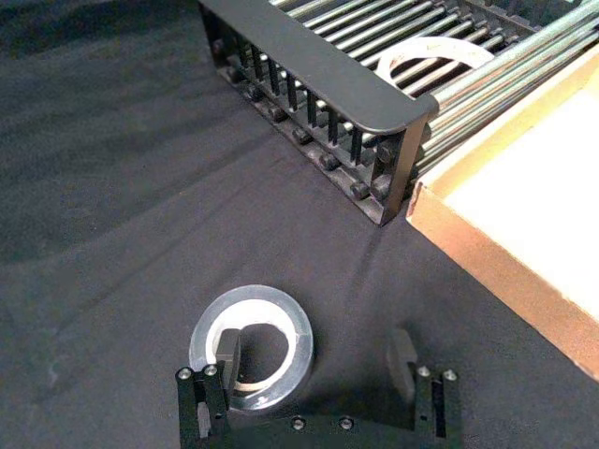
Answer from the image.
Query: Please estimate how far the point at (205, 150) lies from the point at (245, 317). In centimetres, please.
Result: It comes to 14.4 cm.
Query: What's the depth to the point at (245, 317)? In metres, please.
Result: Looks like 0.193 m.
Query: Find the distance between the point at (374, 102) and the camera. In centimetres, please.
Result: 16.7 cm, roughly.
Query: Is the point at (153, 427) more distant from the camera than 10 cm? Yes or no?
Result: yes
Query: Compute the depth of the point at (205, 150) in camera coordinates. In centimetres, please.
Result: The depth is 28.0 cm.
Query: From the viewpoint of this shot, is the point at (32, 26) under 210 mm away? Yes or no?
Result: no
